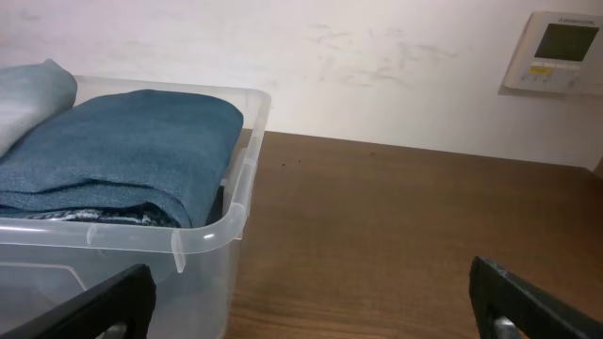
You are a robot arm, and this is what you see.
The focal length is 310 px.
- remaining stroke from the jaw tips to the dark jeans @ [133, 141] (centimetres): 16.8
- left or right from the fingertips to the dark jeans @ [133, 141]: left
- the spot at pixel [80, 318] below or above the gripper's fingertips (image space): below
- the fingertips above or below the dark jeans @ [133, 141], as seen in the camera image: below
